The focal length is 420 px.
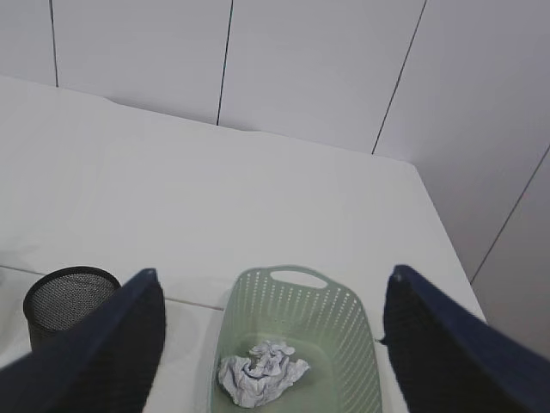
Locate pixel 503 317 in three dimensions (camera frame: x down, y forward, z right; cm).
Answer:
(38.7, 129.3, 68.9)

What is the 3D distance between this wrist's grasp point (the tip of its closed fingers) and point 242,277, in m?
0.37

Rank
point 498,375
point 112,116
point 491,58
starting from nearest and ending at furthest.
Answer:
point 498,375 → point 491,58 → point 112,116

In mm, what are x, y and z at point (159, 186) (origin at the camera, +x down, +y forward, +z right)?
(-6, 772, -214)

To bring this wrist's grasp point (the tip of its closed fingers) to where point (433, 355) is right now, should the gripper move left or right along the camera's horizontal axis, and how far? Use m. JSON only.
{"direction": "right", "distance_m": 0.034}

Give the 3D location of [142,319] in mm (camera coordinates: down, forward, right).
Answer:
(31, 100, -32)

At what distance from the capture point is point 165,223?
2.241ft

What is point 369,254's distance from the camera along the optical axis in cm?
71.2

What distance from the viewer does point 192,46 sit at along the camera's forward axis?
96.1cm

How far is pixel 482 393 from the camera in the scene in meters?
0.07

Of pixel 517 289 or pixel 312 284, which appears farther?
pixel 517 289

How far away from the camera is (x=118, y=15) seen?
949mm

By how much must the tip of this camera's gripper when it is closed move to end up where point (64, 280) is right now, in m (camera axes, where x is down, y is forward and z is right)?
(0.065, 0.302, -0.210)

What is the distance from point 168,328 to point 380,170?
64.1cm

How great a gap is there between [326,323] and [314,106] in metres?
0.61

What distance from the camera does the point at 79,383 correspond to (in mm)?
70

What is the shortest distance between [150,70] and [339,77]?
442mm

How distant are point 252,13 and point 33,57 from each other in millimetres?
551

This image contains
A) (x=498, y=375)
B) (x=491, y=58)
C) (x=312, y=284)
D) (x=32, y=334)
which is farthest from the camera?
(x=491, y=58)

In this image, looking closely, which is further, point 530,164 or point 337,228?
point 530,164

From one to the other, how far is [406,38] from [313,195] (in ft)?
1.29

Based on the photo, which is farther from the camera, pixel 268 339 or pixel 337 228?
pixel 337 228

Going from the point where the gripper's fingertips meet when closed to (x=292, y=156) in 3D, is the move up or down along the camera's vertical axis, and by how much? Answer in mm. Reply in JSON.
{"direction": "up", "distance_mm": 103}

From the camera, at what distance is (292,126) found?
40.80 inches

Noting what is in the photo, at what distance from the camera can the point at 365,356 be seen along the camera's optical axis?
1.442 ft

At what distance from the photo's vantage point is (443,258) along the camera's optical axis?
2.418 ft

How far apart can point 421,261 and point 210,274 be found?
360mm
